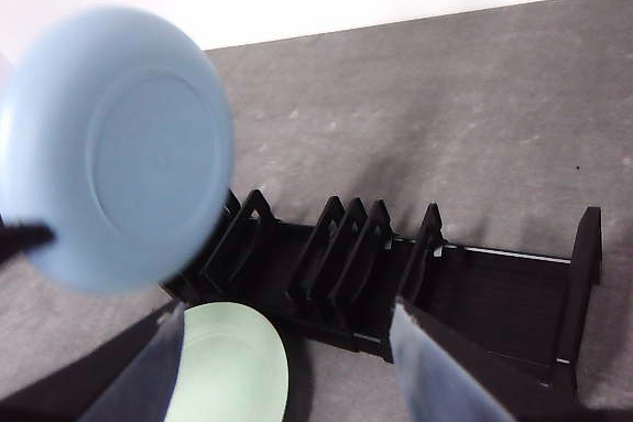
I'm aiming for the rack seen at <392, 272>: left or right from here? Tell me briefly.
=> Confirmed: right.
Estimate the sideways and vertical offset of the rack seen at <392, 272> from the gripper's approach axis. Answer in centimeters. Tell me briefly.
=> Move 9.4 cm right and 13.8 cm down.
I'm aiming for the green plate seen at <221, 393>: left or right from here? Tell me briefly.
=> Confirmed: left.
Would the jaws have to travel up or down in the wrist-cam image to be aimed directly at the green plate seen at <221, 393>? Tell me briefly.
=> Move down in the image.
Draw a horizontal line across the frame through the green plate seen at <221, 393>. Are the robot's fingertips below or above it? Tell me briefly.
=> In the frame, the robot's fingertips are above the green plate seen at <221, 393>.
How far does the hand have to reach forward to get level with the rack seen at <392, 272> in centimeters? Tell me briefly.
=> I'd say 28.3 cm.
